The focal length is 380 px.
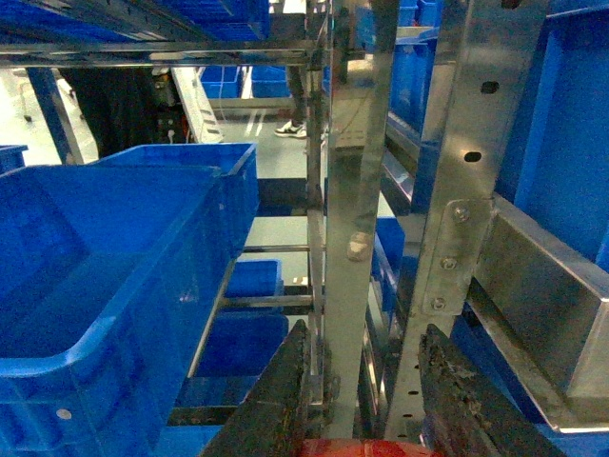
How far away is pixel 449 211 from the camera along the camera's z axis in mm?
305

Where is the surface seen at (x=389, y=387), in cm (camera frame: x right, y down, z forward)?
(9.3, 17.5, 44.4)

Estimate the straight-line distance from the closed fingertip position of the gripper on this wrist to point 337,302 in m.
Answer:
0.23

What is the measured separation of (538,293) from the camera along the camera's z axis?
255 mm

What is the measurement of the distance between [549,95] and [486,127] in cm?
5.7

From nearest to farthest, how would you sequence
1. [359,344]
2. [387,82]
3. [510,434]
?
[510,434] → [387,82] → [359,344]

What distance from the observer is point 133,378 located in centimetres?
30.4

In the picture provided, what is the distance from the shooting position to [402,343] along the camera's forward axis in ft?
1.31

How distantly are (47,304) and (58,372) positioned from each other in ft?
1.26

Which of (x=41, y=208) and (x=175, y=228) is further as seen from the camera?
(x=41, y=208)

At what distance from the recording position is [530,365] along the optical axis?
0.28 m

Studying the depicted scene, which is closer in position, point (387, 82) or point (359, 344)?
point (387, 82)

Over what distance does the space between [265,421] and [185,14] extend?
0.48 metres

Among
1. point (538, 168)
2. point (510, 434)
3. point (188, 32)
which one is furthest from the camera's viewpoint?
point (188, 32)

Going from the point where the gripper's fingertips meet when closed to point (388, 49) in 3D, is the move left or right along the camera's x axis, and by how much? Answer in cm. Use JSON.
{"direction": "right", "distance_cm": 3.5}

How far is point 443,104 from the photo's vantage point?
0.26m

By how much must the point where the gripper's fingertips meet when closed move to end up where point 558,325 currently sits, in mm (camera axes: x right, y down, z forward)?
(145, 32, 134)

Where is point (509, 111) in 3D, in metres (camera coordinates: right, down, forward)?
(0.138, -0.087, 0.262)

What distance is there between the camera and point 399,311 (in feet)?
1.31

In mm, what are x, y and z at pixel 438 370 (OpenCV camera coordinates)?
(27, 28, 81)

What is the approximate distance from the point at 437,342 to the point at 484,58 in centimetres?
22.3

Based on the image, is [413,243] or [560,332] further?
[413,243]

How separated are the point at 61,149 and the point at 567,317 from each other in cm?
114.5

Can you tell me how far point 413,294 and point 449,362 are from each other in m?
0.28

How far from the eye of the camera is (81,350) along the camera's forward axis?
23.9cm

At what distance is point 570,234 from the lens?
261mm

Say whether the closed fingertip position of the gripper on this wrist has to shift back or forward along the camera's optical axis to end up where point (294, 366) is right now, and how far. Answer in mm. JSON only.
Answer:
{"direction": "back", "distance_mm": 23}
